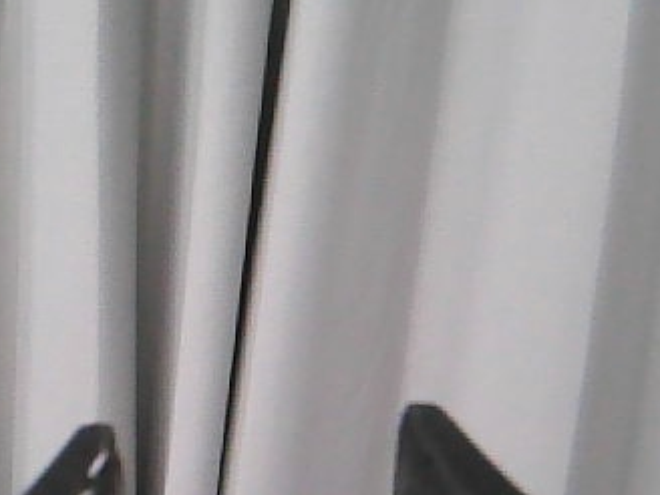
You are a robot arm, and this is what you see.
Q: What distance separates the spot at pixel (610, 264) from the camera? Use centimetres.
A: about 65.3 cm
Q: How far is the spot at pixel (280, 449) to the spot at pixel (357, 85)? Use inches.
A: about 9.8 in
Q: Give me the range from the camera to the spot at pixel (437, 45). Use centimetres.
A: about 63.7 cm
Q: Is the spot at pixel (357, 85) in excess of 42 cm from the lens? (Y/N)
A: Y
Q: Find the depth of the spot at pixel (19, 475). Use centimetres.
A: about 69.7 cm
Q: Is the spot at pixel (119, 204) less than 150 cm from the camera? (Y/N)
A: Y
